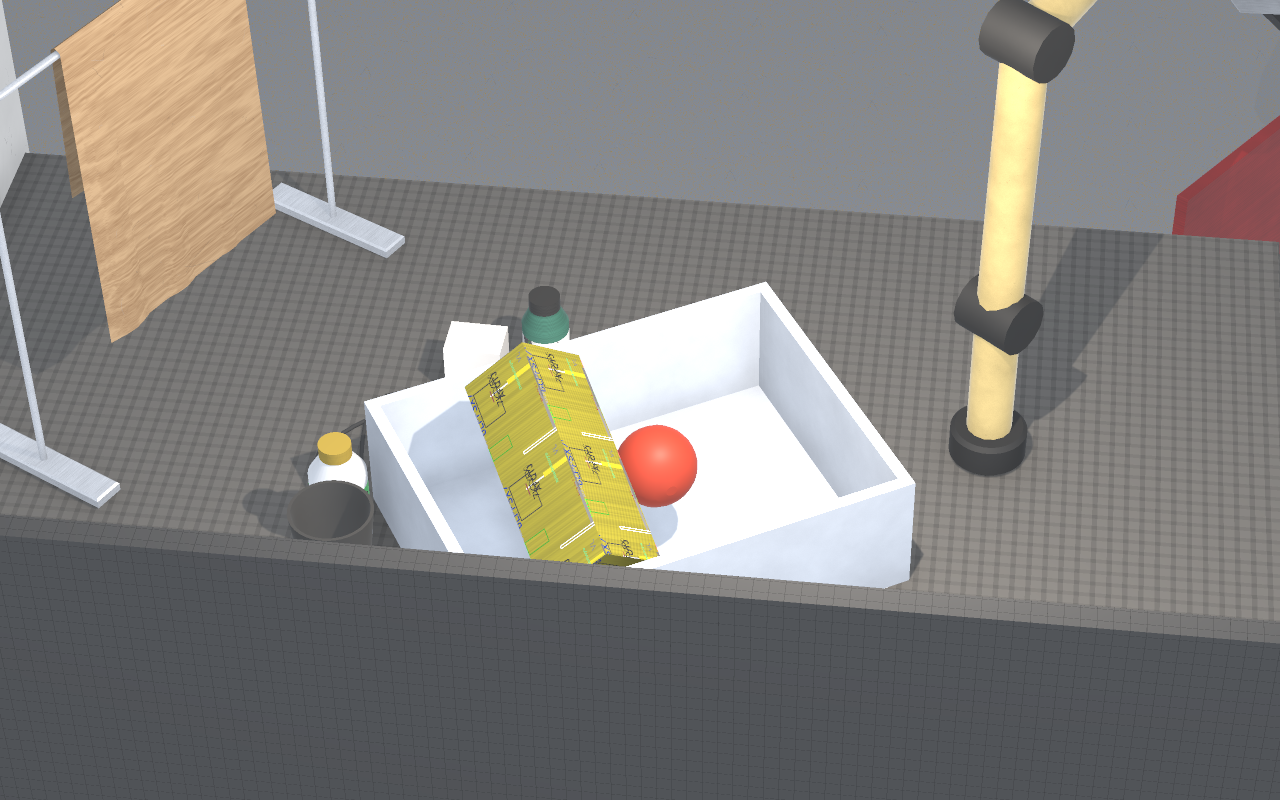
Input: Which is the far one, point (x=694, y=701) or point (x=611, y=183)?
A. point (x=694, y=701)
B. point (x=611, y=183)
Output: B
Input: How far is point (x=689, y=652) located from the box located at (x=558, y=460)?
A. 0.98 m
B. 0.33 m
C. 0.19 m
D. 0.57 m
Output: D
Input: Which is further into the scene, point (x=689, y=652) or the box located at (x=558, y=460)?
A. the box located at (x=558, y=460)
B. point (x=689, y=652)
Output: A
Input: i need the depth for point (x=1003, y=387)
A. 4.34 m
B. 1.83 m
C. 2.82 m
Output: C
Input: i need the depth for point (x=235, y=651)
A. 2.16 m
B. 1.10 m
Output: A
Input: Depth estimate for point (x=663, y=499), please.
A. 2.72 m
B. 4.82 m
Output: A
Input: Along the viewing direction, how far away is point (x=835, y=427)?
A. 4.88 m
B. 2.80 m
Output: B
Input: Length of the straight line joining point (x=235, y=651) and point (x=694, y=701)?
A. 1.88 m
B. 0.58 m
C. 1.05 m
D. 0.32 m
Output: D
